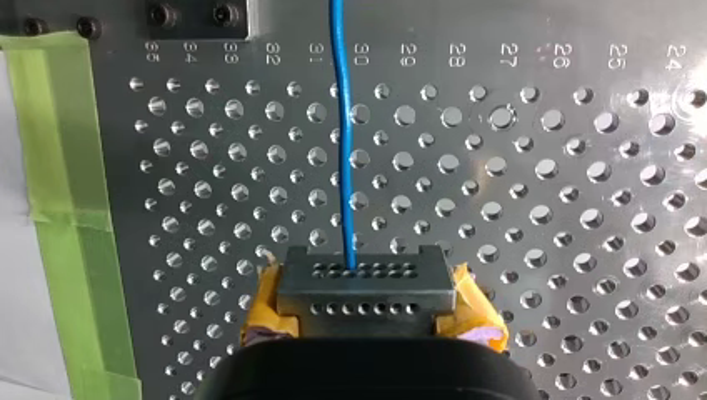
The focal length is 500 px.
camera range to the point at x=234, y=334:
27.3 cm.
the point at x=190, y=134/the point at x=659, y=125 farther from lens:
The point at x=190, y=134.
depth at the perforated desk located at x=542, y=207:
21.5 cm.
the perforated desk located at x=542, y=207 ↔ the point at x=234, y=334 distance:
17.1 cm.
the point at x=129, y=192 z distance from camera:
26.0 cm.
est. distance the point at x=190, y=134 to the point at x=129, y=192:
5.0 cm.
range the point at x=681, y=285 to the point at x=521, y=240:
6.7 cm.
